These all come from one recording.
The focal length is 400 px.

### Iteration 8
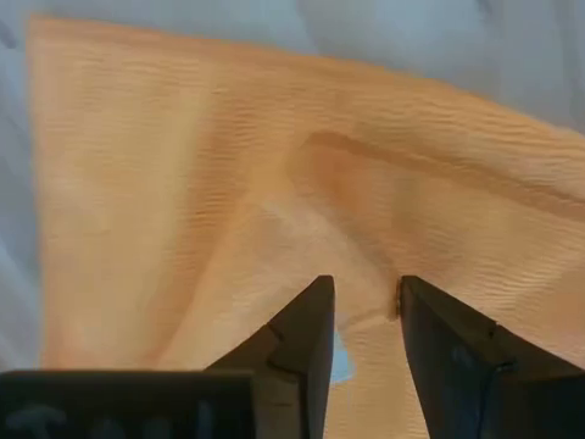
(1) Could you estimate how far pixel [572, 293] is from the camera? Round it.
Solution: 11 centimeters
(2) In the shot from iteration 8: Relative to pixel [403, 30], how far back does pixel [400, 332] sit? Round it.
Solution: 2 centimeters

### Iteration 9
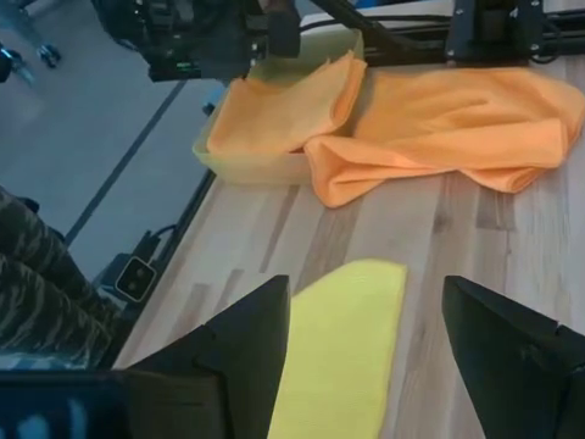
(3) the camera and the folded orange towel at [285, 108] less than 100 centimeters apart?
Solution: yep
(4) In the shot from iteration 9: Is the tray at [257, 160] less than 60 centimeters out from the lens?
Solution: yep

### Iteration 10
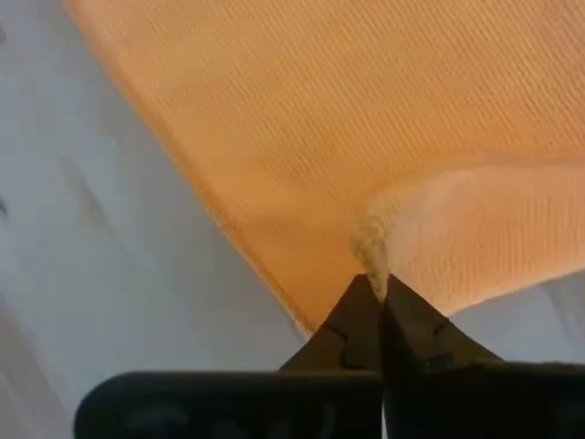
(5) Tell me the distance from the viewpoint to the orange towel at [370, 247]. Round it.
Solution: 13 centimeters
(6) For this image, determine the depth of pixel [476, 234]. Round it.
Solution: 12 centimeters
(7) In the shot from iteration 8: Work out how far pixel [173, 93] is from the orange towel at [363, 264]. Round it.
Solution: 8 centimeters
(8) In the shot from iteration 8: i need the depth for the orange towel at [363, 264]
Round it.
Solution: 12 centimeters
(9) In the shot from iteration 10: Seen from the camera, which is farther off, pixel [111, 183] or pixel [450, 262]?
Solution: pixel [111, 183]
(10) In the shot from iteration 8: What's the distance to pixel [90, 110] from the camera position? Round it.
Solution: 13 centimeters
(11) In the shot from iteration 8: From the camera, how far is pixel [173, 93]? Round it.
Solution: 12 centimeters
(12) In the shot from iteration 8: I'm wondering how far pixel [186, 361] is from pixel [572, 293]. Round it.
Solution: 13 centimeters
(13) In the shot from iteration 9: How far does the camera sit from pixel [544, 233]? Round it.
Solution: 37 centimeters
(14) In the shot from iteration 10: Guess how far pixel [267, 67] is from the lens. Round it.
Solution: 14 centimeters
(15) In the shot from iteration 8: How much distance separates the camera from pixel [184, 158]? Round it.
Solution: 13 centimeters
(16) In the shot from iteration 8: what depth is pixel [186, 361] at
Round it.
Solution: 15 centimeters
